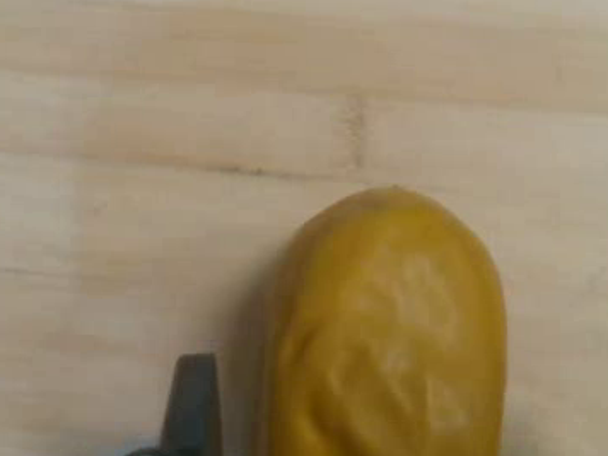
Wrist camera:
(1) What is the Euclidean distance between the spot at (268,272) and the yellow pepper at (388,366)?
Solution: 0.067 m
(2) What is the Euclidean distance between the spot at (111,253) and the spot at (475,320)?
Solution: 0.101 m
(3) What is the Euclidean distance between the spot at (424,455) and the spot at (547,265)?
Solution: 0.085 m
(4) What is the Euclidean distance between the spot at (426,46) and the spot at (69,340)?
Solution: 0.125 m
